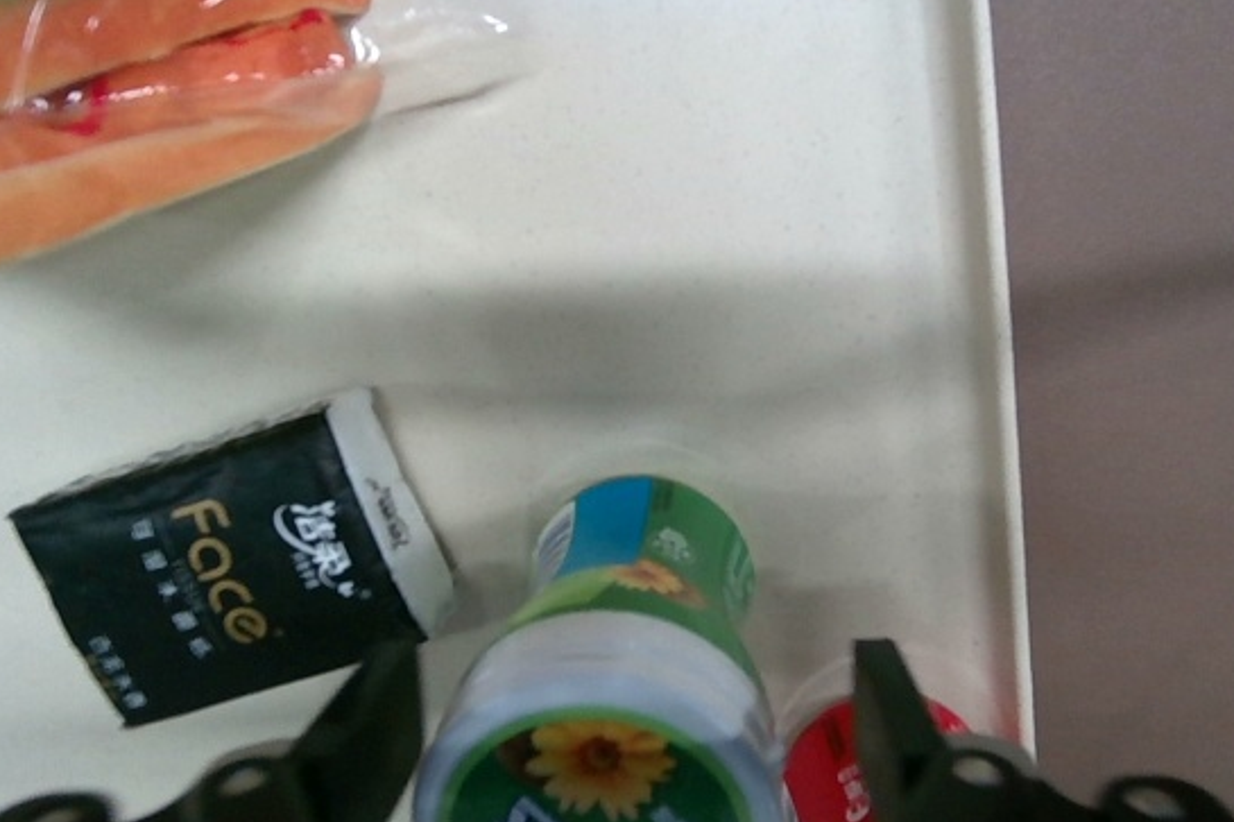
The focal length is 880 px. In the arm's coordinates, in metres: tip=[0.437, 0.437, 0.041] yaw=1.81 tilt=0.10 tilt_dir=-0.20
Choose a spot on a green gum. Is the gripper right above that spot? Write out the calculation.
Green gum: at (623, 725)
Going straight down, the gripper lands at: (643, 661)
Gap right in the image ~ 0.001 m
Gap up in the image ~ 0.010 m (as if seen from straight overhead; perspective puts the point's pixel below the landing spot)
Image right, in the arm's axes = (cos(yaw), sin(yaw)) = (cos(1.81), sin(1.81)) = (-0.237, 0.972)
Image up, in the arm's axes = (-sin(yaw), cos(yaw)) = (-0.972, -0.237)
Move = gap right * image right + gap up * image up = 0.001 * (-0.237, 0.972) + 0.010 * (-0.972, -0.237) = (-0.010, -0.001) m
Goal = tip + move = (0.437, 0.437) + (-0.010, -0.001) = (0.427, 0.436) m
Length of the move = sqrt((-0.010)**2 + (-0.001)**2) = 0.010 m
Lined up (within 0.02 m)? 0.010 < 0.02, so yes
